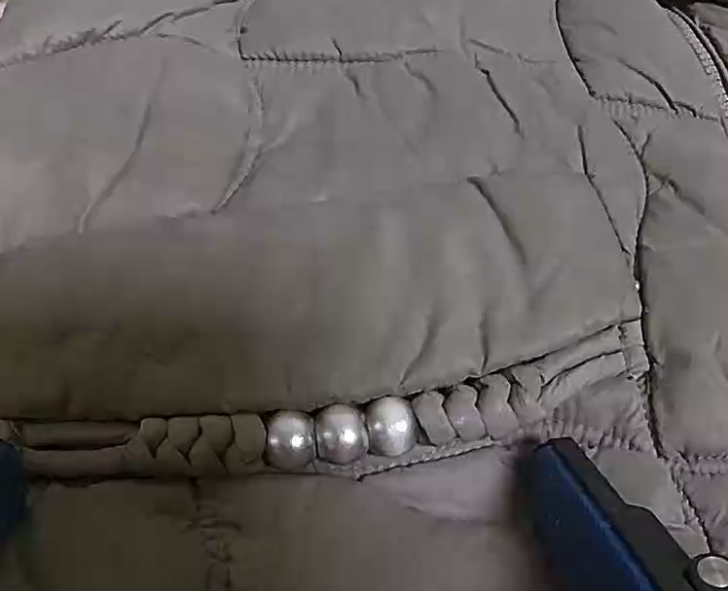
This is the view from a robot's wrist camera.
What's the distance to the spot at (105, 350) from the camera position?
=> 10.7 centimetres
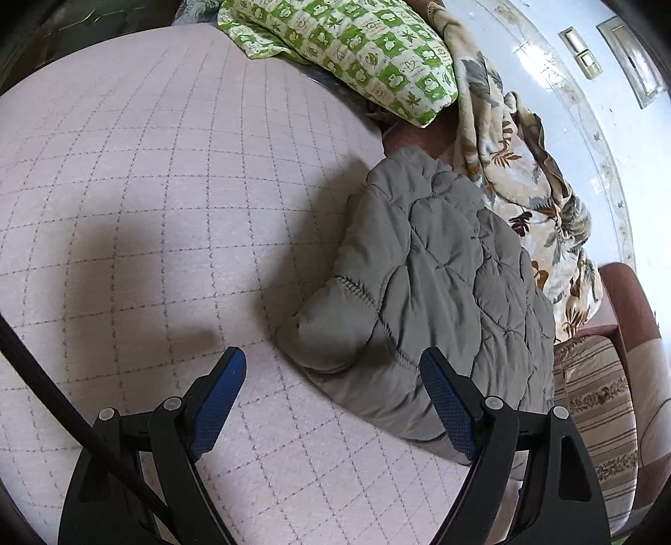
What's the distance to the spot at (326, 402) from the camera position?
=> 17.3 centimetres
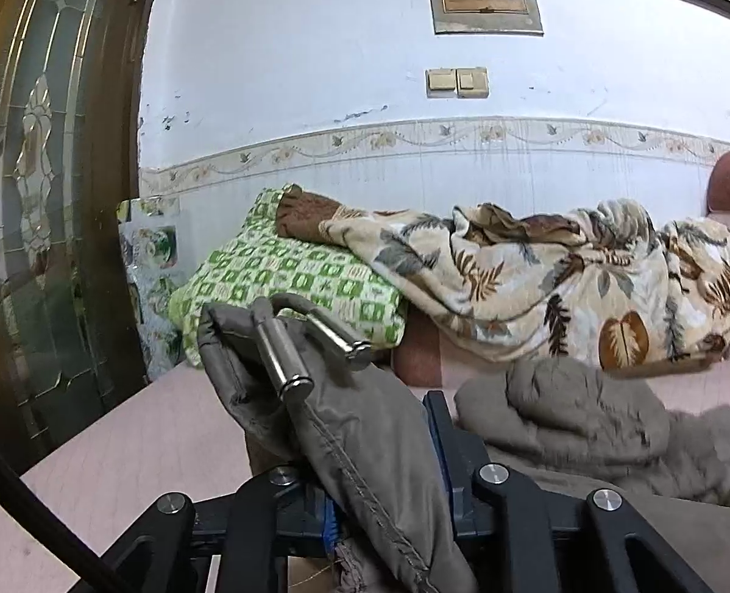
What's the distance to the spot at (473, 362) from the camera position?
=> 70.1 centimetres
